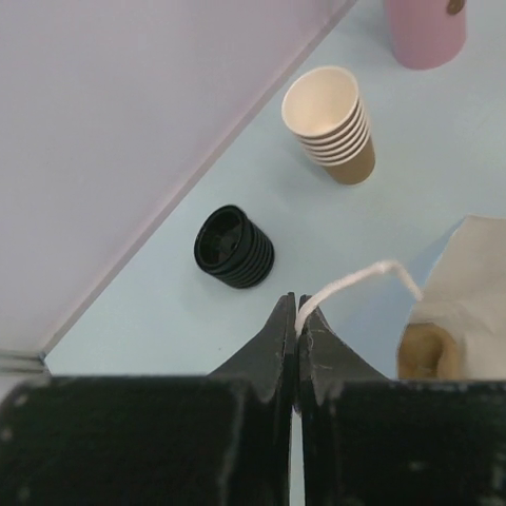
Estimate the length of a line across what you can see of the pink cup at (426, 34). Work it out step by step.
Real size ≈ 9.9 cm
Endpoints: (391, 34), (465, 34)
Size in pixels = 465 - 391 = 74 px
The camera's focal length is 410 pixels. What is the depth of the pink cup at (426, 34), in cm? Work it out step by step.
Depth = focal length × real size / size in pixels = 410 × 9.9 / 74 = 54.9 cm
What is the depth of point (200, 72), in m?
0.602
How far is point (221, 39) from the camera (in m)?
0.592
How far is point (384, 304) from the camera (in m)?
0.503
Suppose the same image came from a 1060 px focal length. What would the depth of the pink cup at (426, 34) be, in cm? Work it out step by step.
Depth = focal length × real size / size in pixels = 1060 × 9.9 / 74 = 141.8 cm
